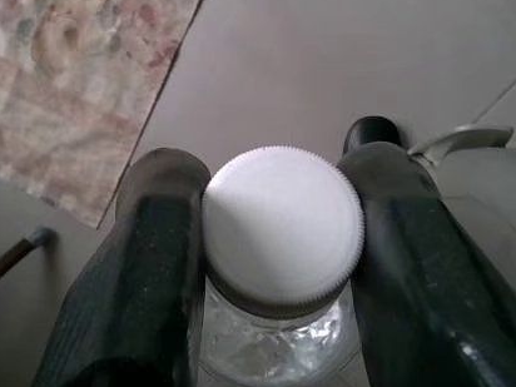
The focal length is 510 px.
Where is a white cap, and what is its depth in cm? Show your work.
Pixel: (282, 213)
Edge pixels: (283, 147), (283, 317)
Span in the image = 317 - 147 = 170 px
Physical span ~ 2.7 cm
Depth = focal length * physical span / span in the image = 510 * 2.7 / 170 = 8.1 cm
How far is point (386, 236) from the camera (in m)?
0.071
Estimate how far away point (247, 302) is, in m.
0.077
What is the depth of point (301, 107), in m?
0.641
